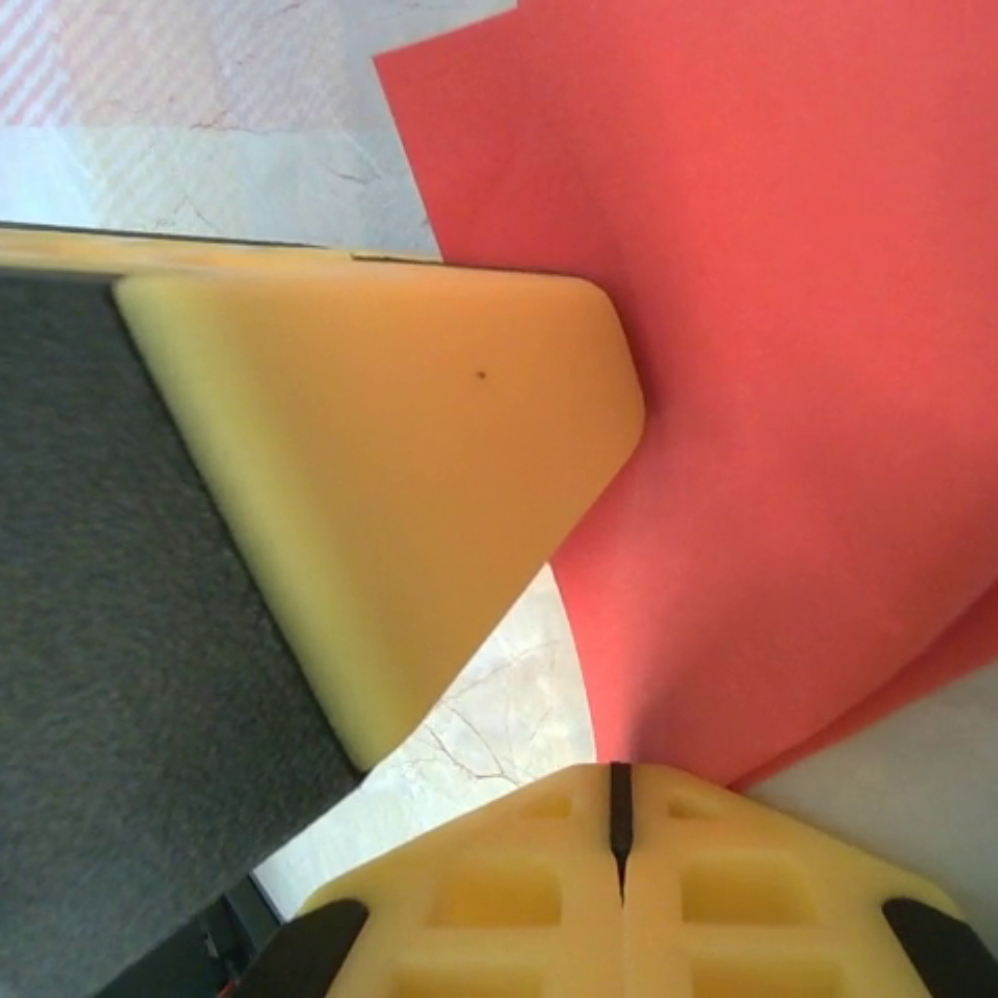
The red paper near (x=940, y=260) has a depth from the camera of five centimetres.
To line the gripper up with the red paper near (x=940, y=260), it needs to move two centimetres right.
Relative to where the jaws point in the wrist view, the red paper near (x=940, y=260) is six centimetres up.
